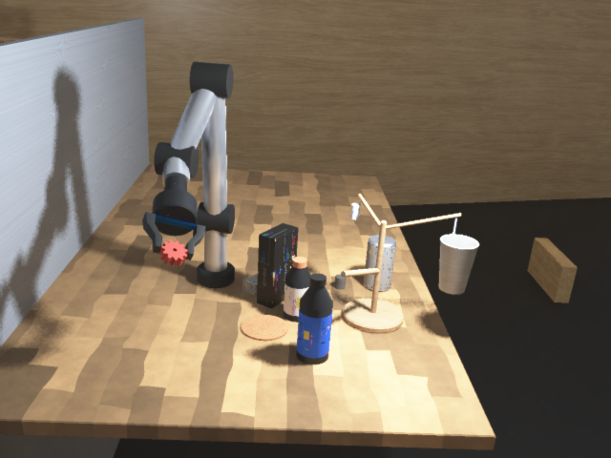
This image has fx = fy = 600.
Nearer to camera: the surface at 356,262, or the coaster at 264,327? Answer in a sentence.
=> The coaster at 264,327 is nearer the lens.
The bottle at 295,288 and the surface at 579,176: distance? Tell me briefly.
=> ~4.32 metres
Guess how far the surface at 579,176 is from the lens. Answer in a sentence.
=> It's about 4.89 metres away.
In this image, which is closer: the box at 275,262 or the gear at 173,253? Tell me briefly.
=> Should be the gear.
Quick one: the surface at 235,282 nearer the lens than the surface at 72,367?
=> no
How far into the scene is the bottle at 295,288, counting from the camera? Answer in a sentence.
=> It's 1.24 metres away.
how far is it the coaster at 264,327 to the gear at 173,253
Answer in a sentence.
=> My estimate is 0.29 metres.
Which object, the surface at 210,249 or the surface at 454,115, has more distance to the camera? Answer in a sentence.
=> The surface at 454,115 sits farther back.
